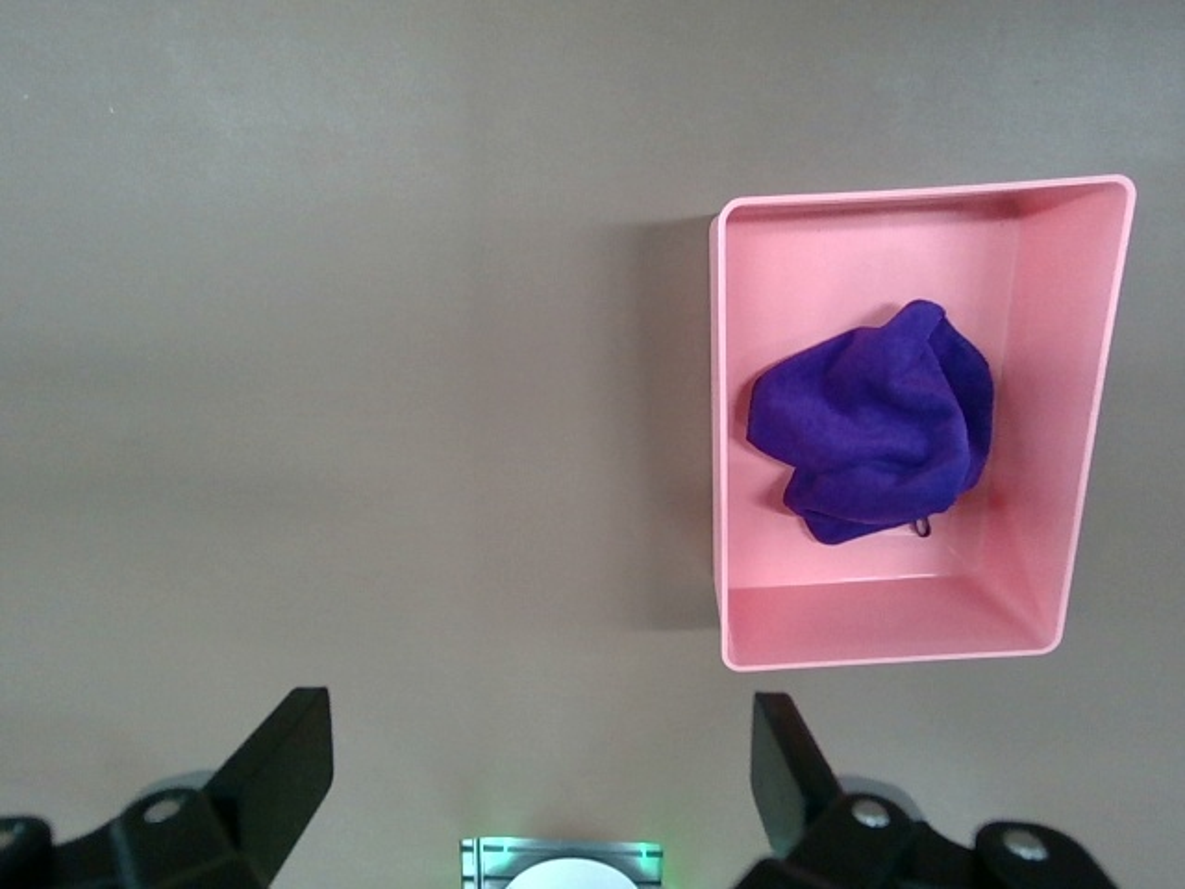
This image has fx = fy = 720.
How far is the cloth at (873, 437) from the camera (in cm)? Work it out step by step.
Actual size ~ 15.8 cm
Endpoints: (794, 474), (993, 383)
Apparent size = sqrt((993 - 794)**2 + (474 - 383)**2) = 219 px
Depth = focal length * actual size / apparent size = 720 * 15.8 / 219 = 51.9 cm
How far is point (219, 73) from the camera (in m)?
0.479
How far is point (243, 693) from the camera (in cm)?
63.3
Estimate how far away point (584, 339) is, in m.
0.534
